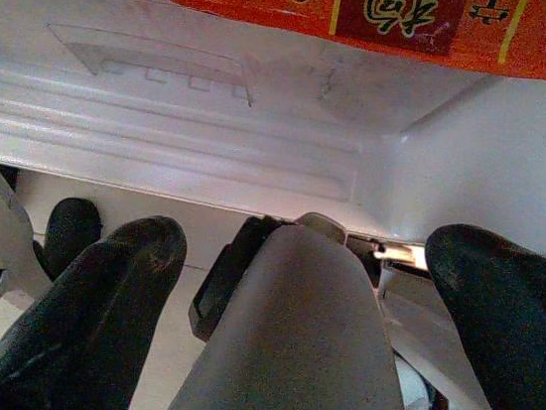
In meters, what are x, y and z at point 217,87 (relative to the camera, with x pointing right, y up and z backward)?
(-0.059, 0.125, -0.422)

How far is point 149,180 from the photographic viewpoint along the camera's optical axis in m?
0.44

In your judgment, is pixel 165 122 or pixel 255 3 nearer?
pixel 255 3

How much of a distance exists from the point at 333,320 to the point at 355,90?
0.25 m

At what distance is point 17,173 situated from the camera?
53.6 cm

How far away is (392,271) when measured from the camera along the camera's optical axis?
1.485 ft

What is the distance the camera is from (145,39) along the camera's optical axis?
0.31m

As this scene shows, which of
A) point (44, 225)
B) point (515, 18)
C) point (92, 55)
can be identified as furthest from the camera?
point (44, 225)

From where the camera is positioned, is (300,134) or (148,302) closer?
(148,302)

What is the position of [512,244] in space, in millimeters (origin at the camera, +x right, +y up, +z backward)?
(49, -8, -83)

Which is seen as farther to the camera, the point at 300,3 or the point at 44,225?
the point at 44,225

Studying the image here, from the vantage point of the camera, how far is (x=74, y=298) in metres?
0.06

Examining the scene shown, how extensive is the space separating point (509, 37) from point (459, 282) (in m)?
0.09

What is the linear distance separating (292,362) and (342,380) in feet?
0.04

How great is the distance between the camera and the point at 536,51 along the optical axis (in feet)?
0.43

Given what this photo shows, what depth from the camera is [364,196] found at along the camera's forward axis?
0.44 meters

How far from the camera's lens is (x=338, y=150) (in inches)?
17.20

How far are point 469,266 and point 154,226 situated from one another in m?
0.07

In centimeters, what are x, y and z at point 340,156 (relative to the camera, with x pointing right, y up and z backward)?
(7.3, 5.3, -43.7)

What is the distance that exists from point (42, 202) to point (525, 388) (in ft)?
1.98

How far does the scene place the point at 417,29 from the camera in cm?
14.5

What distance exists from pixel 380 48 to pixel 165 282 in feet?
0.39

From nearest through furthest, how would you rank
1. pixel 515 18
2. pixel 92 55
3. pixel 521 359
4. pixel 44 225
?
pixel 521 359 → pixel 515 18 → pixel 92 55 → pixel 44 225
